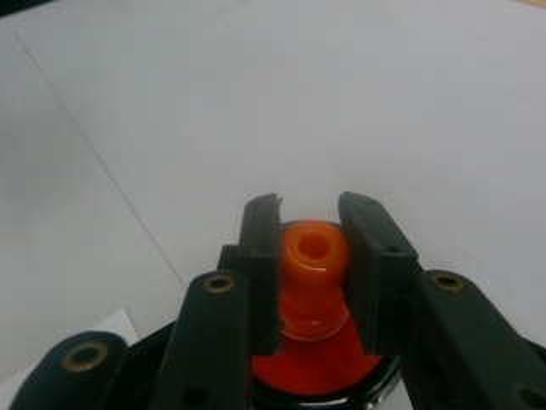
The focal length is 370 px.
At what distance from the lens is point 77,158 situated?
201 mm

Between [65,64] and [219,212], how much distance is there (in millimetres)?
198

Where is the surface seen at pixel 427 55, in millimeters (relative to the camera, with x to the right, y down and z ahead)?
(97, -94, 230)

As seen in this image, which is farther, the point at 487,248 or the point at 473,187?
the point at 473,187

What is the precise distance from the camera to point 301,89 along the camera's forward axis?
221 mm

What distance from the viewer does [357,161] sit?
0.579 ft

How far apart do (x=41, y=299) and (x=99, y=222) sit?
39 mm

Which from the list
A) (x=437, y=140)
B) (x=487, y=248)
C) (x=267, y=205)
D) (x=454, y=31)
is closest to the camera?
(x=267, y=205)

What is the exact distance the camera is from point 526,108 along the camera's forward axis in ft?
0.617

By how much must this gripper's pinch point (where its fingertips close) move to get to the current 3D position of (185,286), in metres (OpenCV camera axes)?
(-0.044, 0.023, 0.031)

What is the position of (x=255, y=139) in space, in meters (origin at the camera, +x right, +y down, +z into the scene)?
(-0.009, -0.035, 0.196)

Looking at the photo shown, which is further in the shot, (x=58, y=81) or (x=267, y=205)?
(x=58, y=81)

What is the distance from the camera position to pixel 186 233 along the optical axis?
0.523 feet

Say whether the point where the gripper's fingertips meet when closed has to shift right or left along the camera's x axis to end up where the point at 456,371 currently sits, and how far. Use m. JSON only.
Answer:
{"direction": "right", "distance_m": 0.016}

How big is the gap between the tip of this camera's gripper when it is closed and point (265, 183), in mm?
65

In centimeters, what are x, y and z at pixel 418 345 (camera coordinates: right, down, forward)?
(2.8, 2.7, 7.0)

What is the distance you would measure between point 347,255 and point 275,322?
26 mm

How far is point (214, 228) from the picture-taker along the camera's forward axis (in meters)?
0.160

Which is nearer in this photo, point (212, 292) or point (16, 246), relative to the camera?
point (212, 292)

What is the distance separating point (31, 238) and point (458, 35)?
276mm

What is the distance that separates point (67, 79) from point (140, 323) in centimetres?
20.2

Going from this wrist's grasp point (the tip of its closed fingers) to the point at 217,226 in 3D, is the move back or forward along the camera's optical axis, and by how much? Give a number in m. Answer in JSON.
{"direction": "forward", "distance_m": 0.048}

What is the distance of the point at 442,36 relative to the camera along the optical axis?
0.799 ft

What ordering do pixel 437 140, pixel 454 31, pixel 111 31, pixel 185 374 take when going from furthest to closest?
pixel 111 31
pixel 454 31
pixel 437 140
pixel 185 374

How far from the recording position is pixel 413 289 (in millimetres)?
72

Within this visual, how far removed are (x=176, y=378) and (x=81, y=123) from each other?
0.699 feet

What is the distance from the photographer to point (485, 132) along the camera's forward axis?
179 millimetres
